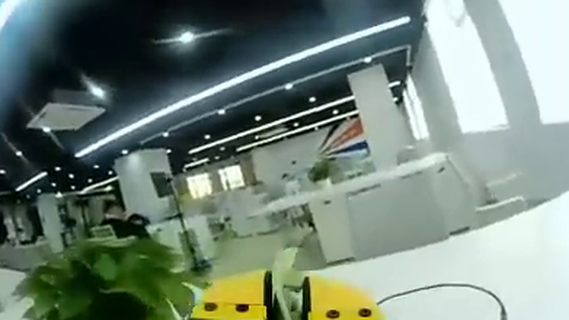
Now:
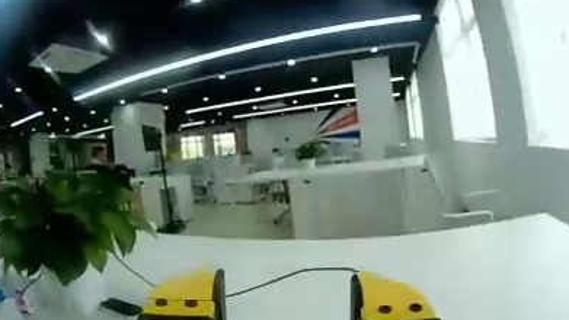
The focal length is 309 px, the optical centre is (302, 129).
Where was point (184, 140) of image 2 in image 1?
[190, 180]
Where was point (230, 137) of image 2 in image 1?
[236, 170]
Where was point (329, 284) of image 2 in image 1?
[404, 303]
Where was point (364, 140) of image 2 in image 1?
[373, 149]
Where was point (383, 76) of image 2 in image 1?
[381, 83]
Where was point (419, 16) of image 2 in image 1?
[408, 18]
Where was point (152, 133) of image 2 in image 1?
[161, 178]
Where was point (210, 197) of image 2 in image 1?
[228, 232]
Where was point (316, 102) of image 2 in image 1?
[316, 121]
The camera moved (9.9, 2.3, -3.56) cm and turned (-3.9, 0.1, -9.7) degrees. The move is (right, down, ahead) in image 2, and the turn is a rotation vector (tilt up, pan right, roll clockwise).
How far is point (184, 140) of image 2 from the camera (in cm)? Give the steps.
Same point in image 1: (190, 180)
Lens distortion: too large to triangulate
Depth by eye ≈ 535.9 cm
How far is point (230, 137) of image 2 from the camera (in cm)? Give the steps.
Same point in image 1: (236, 170)
Lens distortion: small
With the camera's turn undone = (236, 170) rotated by (3.9, -0.1, 9.7) degrees = (232, 137)
Parallax in x = 232 - 230 = 2 px, too small to triangulate
Depth by eye ≈ 537.6 cm
